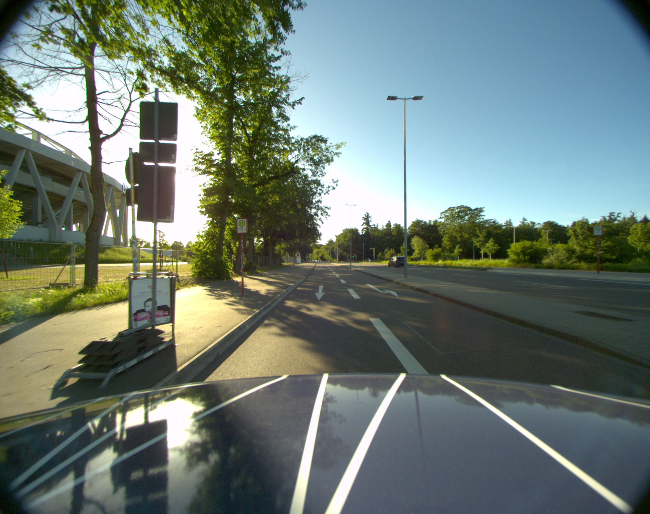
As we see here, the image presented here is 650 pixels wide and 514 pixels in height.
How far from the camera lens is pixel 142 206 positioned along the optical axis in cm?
347

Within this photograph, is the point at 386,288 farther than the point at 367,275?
No

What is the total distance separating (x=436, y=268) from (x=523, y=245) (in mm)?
9592

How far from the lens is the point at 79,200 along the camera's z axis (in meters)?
57.8

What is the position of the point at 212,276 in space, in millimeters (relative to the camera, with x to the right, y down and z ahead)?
(-7557, 1117, 15206)

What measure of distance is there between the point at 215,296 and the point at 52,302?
448cm

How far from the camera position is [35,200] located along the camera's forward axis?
4886cm

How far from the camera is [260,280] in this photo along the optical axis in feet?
55.3

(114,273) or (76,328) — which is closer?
(76,328)

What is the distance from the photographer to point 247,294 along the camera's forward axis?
1021 cm

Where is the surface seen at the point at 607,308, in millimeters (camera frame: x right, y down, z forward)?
(8264, 1431, 6716)

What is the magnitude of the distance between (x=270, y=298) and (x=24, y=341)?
5.90 m

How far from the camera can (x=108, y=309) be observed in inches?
282

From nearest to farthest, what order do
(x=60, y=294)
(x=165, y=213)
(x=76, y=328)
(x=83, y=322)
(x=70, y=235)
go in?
(x=165, y=213)
(x=76, y=328)
(x=83, y=322)
(x=60, y=294)
(x=70, y=235)

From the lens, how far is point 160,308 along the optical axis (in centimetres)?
427

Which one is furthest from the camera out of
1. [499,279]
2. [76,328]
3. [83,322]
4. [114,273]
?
[114,273]

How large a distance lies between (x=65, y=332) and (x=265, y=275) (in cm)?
1727

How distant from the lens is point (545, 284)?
11.7 meters

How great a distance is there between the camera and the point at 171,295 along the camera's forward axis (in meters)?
4.37

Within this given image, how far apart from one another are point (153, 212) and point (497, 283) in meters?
15.5

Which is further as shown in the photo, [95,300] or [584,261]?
[584,261]

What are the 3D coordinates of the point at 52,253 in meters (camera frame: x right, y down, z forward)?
(-43.67, -0.90, 36.45)

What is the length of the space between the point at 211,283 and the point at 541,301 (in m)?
16.0
